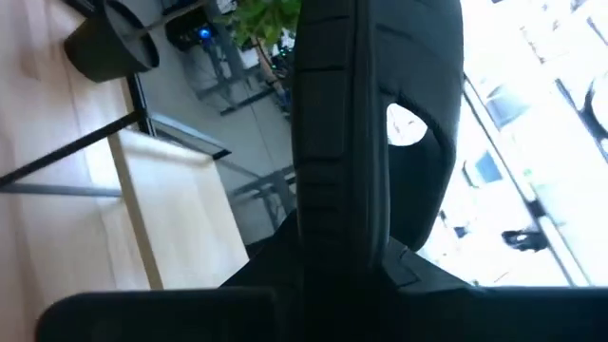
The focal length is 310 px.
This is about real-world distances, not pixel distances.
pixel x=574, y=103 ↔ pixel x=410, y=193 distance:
2.83 meters.
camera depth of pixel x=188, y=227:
0.34 meters.
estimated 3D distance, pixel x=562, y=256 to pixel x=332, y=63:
3.15 meters.
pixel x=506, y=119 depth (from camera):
2.70 meters.
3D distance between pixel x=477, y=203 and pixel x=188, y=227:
3.95 meters.
